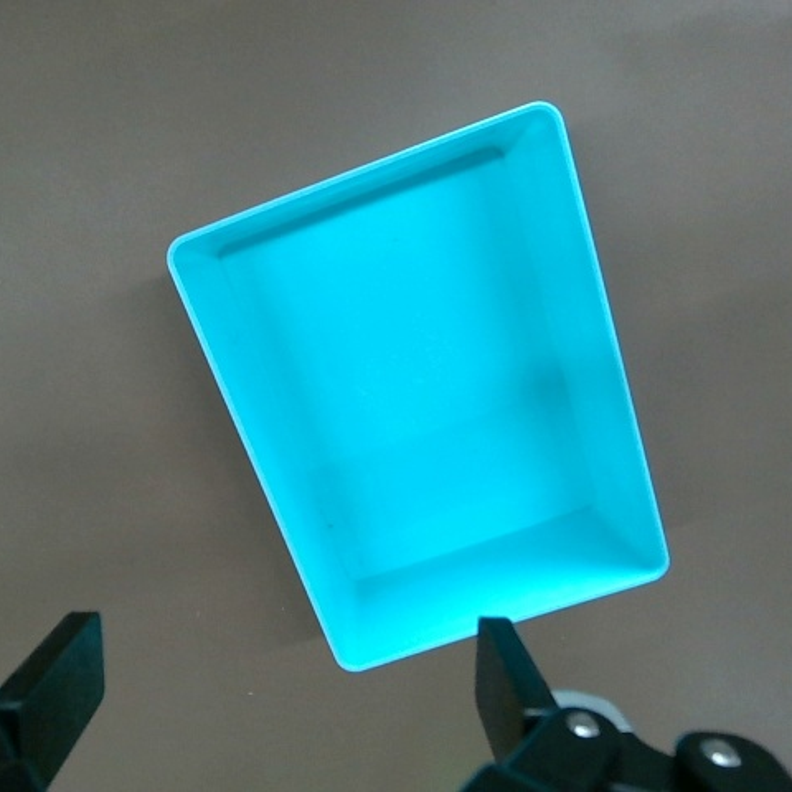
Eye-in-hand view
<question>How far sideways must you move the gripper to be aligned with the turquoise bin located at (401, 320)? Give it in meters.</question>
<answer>0.063 m to the right.</answer>
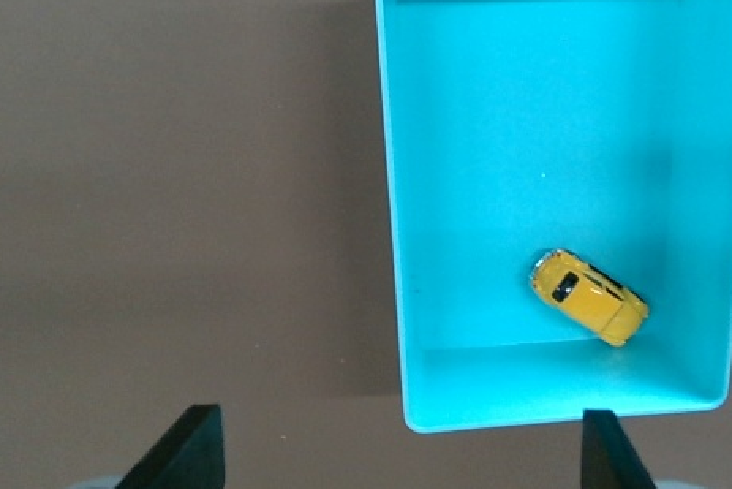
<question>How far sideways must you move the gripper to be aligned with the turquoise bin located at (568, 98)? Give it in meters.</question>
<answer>0.109 m to the right.</answer>
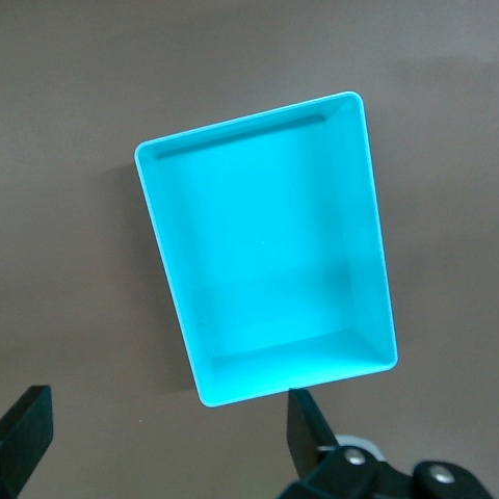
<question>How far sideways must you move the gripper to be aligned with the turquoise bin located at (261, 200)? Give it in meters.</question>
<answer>0.095 m to the right.</answer>
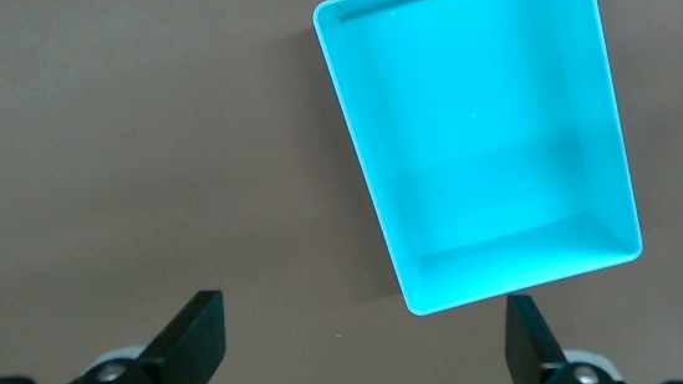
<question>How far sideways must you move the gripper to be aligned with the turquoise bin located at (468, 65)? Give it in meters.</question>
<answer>0.088 m to the right.</answer>
